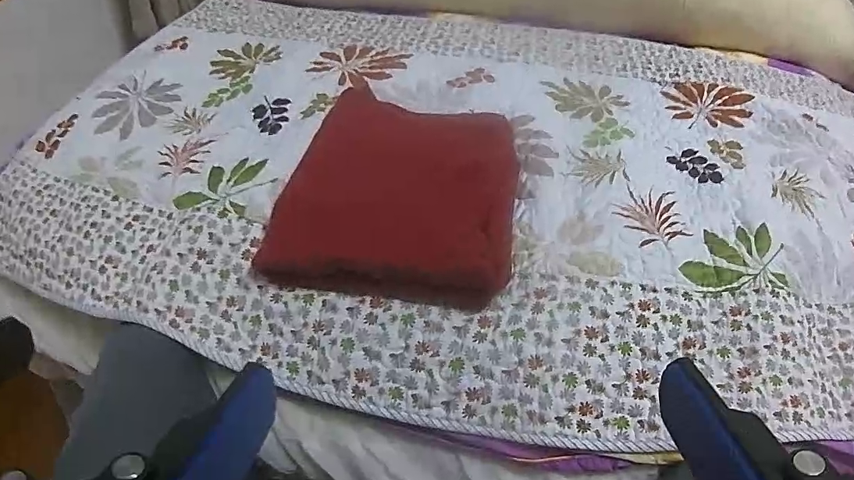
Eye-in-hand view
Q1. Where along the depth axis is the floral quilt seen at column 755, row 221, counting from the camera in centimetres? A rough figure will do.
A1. 49

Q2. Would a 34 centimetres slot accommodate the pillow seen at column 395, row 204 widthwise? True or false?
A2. true

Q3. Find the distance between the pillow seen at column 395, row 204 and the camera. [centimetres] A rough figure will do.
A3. 46

